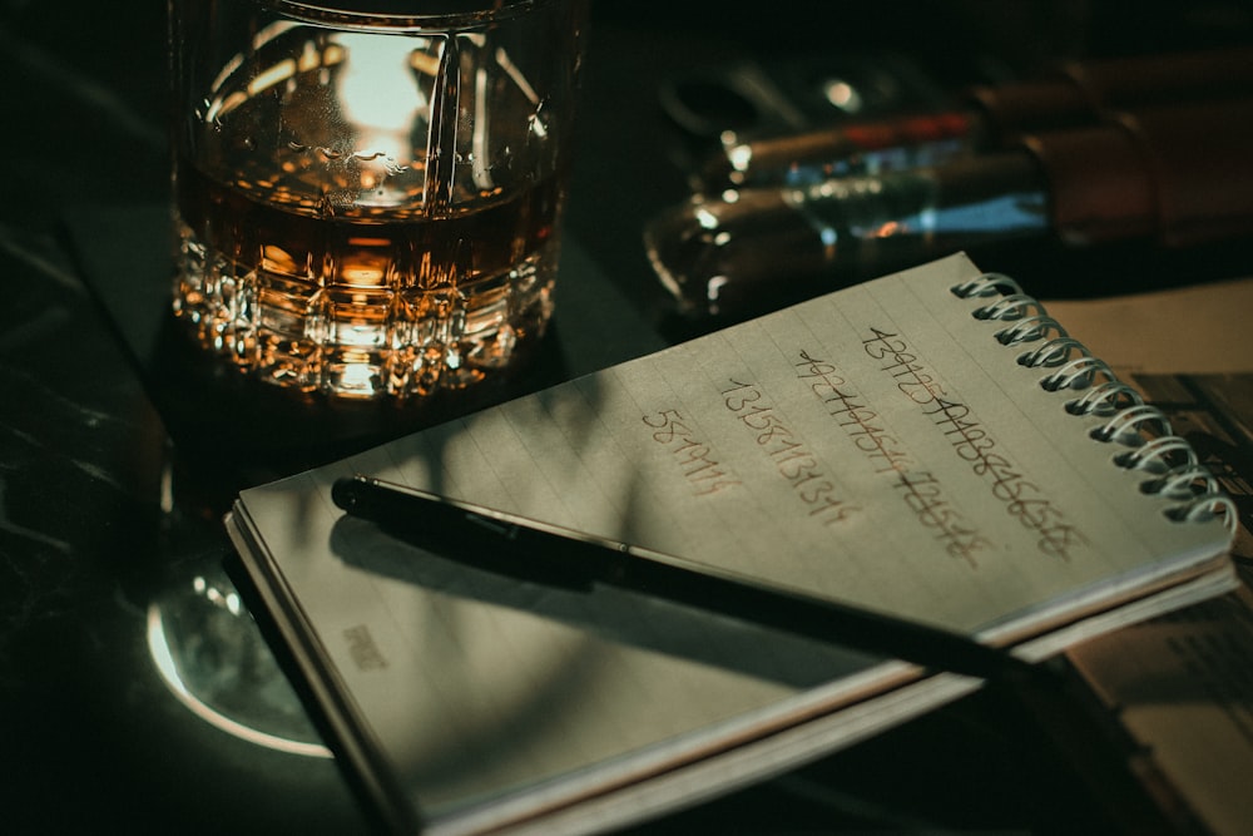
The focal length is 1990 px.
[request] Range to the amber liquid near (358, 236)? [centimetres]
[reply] ~37.0 centimeters
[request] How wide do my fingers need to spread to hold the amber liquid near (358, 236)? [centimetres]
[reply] ~7.6 centimeters
